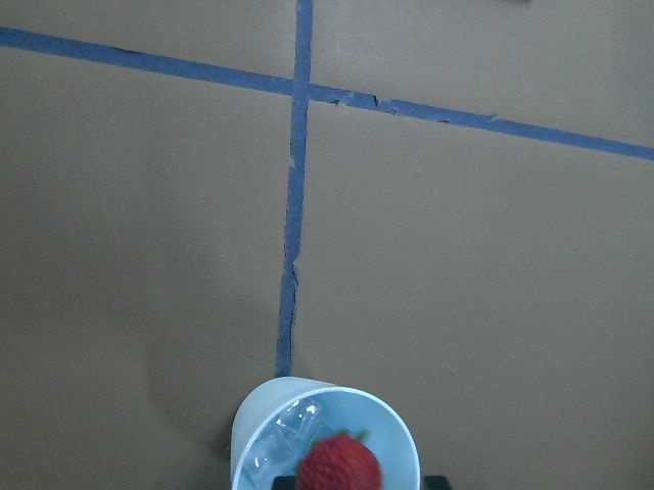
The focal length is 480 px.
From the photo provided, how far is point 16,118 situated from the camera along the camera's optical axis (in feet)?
0.767

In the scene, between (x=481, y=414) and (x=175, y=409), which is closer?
(x=175, y=409)

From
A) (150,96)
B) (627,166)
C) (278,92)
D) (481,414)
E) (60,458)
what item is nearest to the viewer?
(60,458)

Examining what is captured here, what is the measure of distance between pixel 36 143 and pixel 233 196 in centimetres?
10.0

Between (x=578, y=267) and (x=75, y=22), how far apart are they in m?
0.346

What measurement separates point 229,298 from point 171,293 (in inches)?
1.19

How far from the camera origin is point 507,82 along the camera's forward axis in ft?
1.072

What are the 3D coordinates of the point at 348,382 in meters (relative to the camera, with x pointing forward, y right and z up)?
(0.276, 0.012, -0.078)

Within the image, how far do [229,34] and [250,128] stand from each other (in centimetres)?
5.5

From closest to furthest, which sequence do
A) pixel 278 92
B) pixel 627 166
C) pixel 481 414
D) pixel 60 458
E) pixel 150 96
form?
pixel 60 458 → pixel 150 96 → pixel 278 92 → pixel 481 414 → pixel 627 166

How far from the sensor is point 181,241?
254mm

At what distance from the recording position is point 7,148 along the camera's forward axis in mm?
232

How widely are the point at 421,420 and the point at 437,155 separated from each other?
165mm

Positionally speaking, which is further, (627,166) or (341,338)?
(627,166)

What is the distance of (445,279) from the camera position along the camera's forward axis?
0.301m

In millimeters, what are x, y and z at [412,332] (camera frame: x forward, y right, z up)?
(291, 52, -52)

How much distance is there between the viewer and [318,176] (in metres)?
0.280

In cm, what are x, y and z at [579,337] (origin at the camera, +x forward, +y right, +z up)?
(32.9, 17.5, -6.2)

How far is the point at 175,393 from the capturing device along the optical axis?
0.810 feet

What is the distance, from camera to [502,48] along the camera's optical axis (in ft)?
1.075

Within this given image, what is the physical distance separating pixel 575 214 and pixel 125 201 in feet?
0.966

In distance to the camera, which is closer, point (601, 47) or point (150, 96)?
point (150, 96)

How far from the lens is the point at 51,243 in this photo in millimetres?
235
